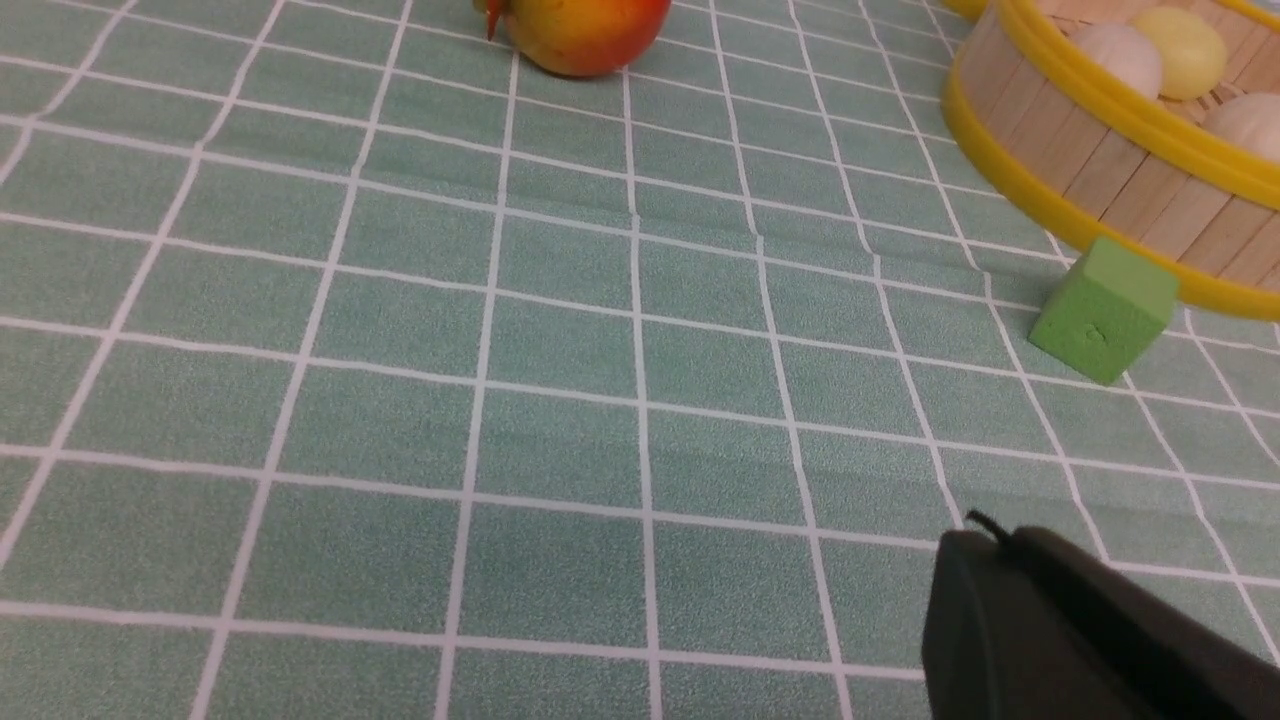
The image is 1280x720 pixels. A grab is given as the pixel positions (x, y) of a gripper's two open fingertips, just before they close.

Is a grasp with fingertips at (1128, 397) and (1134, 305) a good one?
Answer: Yes

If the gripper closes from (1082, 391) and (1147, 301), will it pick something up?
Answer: Yes

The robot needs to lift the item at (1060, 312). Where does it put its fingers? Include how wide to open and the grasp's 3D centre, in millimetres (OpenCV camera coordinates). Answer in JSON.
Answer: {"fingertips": [[1020, 288], [1159, 364]], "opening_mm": 57, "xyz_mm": [169, -17, 346]}

